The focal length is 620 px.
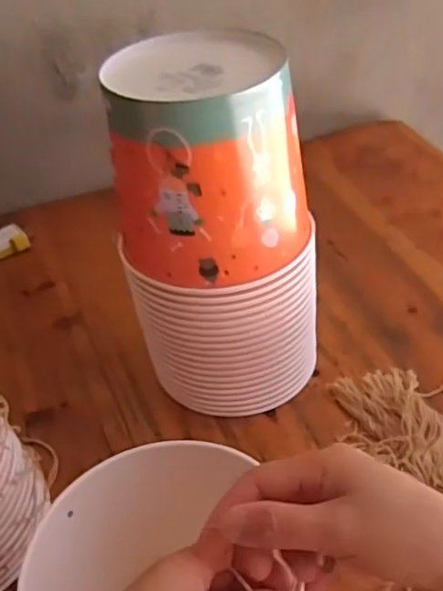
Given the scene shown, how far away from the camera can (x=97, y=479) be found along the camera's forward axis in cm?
37.3

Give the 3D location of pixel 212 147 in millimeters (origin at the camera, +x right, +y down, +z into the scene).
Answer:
(-3, -91, 449)

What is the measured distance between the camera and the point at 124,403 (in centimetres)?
60.8

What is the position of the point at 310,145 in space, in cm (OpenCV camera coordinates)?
(13.1, -19.7, 94.1)

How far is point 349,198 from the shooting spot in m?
0.84

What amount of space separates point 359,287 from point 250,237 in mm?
263

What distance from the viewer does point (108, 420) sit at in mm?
594

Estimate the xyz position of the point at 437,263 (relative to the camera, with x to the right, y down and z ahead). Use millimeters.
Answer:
(248, -30, 716)

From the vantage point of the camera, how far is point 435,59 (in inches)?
39.10

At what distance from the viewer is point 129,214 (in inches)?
19.82

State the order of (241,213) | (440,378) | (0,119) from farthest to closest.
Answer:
(0,119) → (440,378) → (241,213)

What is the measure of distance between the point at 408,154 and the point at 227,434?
52.8 cm

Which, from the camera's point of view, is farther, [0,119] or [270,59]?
[0,119]

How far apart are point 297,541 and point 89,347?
1.476 feet

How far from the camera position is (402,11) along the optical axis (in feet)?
3.12

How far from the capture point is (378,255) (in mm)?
744

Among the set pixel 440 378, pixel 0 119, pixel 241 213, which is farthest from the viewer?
pixel 0 119

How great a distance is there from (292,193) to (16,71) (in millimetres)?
466

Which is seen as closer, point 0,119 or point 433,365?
point 433,365

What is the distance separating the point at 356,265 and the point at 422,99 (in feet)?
1.31

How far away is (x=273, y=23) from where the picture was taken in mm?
882

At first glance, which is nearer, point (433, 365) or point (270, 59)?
point (270, 59)

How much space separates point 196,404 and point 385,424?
0.17 meters
